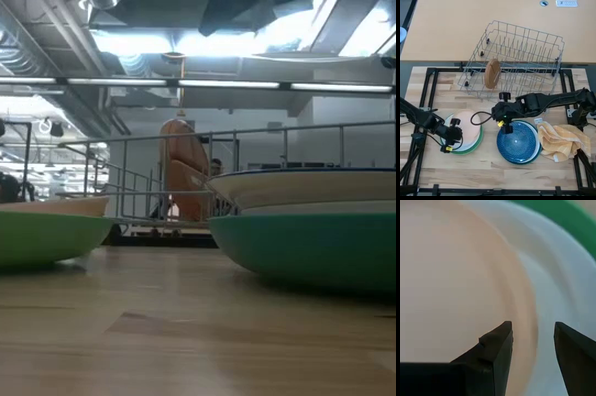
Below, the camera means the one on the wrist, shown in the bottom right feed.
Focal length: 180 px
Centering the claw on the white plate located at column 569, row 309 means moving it 0.036 metres right and 0.001 metres up.
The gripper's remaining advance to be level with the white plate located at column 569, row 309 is 0.033 metres.
